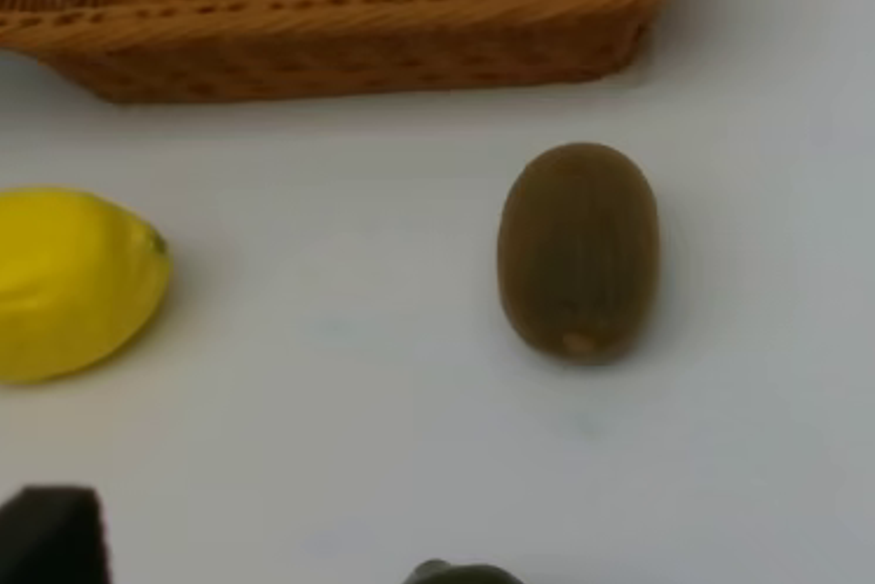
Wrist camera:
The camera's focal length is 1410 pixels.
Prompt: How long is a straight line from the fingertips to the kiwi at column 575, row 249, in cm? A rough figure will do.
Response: Right now, the kiwi at column 575, row 249 is 32 cm from the gripper tips.

